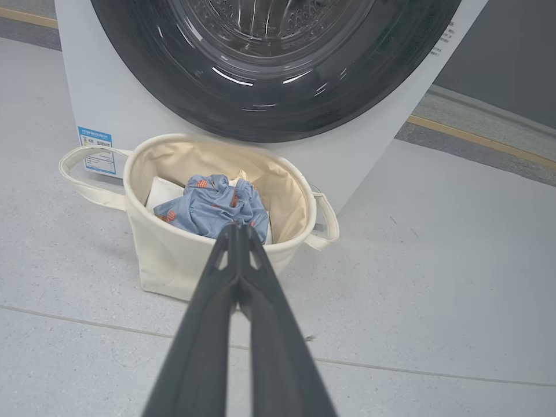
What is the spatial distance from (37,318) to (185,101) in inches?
17.19

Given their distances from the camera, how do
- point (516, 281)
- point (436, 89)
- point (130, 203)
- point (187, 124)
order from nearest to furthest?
1. point (130, 203)
2. point (187, 124)
3. point (516, 281)
4. point (436, 89)

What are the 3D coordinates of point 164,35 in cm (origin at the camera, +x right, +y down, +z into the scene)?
(-16.8, -25.9, 39.7)

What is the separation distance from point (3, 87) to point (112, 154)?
0.618 metres

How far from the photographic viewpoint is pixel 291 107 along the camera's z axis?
0.471 m

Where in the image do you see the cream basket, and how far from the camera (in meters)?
(168, 255), 0.422 meters

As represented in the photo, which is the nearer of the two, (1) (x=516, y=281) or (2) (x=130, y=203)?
(2) (x=130, y=203)

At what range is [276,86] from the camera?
45.8cm

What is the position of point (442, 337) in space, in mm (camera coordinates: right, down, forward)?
(358, 283, 656)

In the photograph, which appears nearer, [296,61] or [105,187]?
[296,61]

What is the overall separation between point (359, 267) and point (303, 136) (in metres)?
0.369

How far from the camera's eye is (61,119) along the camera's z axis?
76.0cm

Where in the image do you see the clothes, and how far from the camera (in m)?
[210, 205], 0.434 m

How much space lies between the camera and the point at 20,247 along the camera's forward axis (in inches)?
19.35

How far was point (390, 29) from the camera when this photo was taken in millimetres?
391

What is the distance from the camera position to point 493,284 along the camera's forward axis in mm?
823

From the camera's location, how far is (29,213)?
54.0 cm

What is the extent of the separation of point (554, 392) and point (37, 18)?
194.1 centimetres

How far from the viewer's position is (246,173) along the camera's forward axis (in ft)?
1.911
